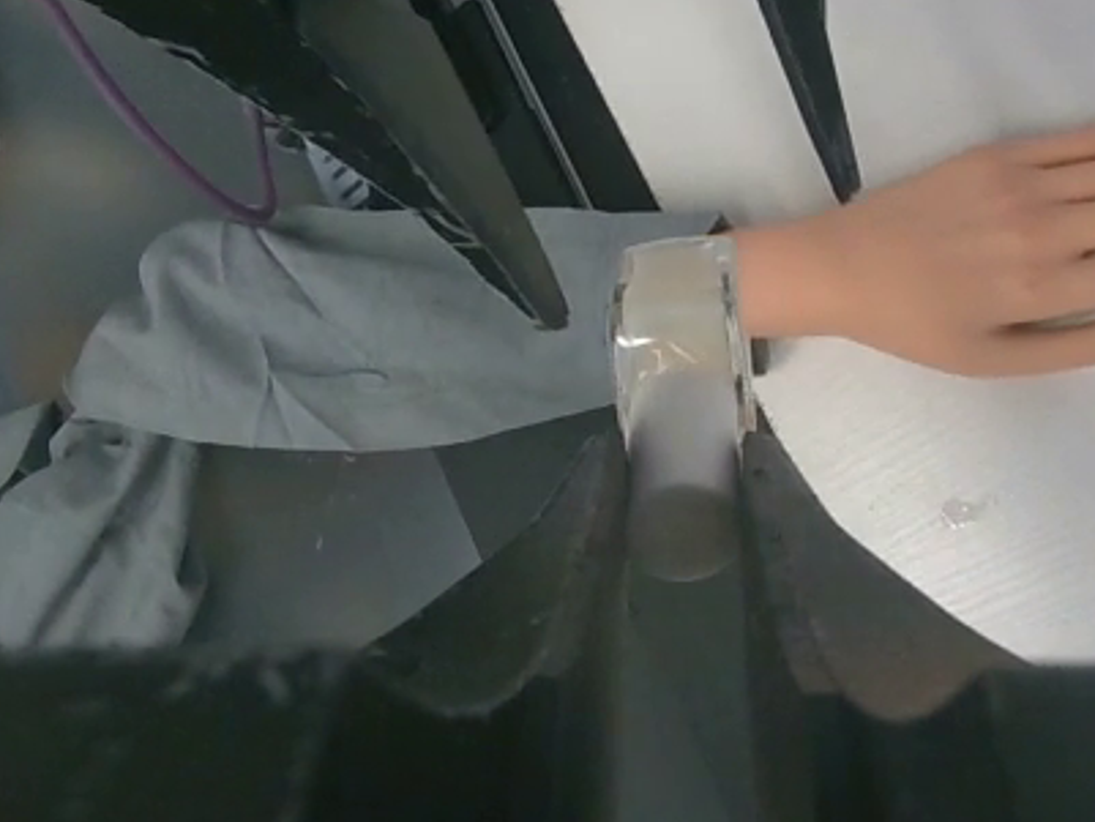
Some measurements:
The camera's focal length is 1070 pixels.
Measured across, the small whitish bottle comes to 0.019 m.
